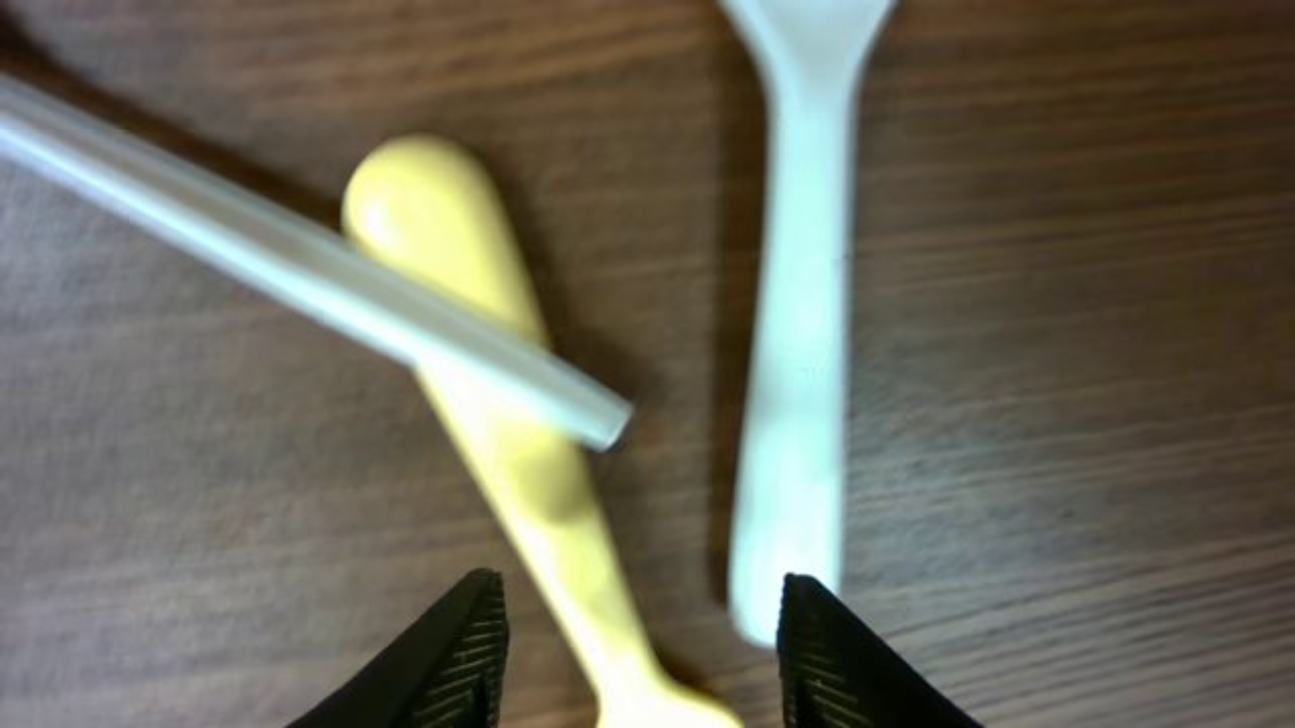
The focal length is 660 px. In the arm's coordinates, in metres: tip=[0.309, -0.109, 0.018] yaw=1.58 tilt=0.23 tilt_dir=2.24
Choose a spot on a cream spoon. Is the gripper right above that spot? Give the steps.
Cream spoon: pixel (531, 456)
Spot straight below the gripper: (612, 500)
Gap right in the image ~ -0.015 m
Gap up in the image ~ 0.015 m
Image right, in the arm's axes = (cos(yaw), sin(yaw)) = (cos(1.58), sin(1.58)) = (-0.009, 1.000)
Image up, in the arm's axes = (-sin(yaw), cos(yaw)) = (-1.000, -0.009)
Move = gap right * image right + gap up * image up = -0.015 * (-0.009, 1.000) + 0.015 * (-1.000, -0.009) = (-0.015, -0.015) m
Goal = tip + move = (0.309, -0.109) + (-0.015, -0.015) = (0.294, -0.124) m
Length of the move = sqrt((-0.015)**2 + (-0.015)**2) = 0.021 m
Lined up (within 0.02 m)? 0.021 >= 0.02, so no
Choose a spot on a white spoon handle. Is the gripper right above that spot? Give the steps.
White spoon handle: pixel (796, 405)
Spot straight below the gripper: (612, 500)
Gap right in the image ~ 0.033 m
Gap up in the image ~ 0.020 m
Image right, in the arm's axes = (cos(yaw), sin(yaw)) = (cos(1.58), sin(1.58)) = (-0.009, 1.000)
Image up, in the arm's axes = (-sin(yaw), cos(yaw)) = (-1.000, -0.009)
Move = gap right * image right + gap up * image up = 0.033 * (-0.009, 1.000) + 0.020 * (-1.000, -0.009) = (-0.020, 0.033) m
Goal = tip + move = (0.309, -0.109) + (-0.020, 0.033) = (0.289, -0.076) m
Length of the move = sqrt((-0.020)**2 + 0.033**2) = 0.039 m
Lined up (within 0.02 m)? 0.039 >= 0.02, so no
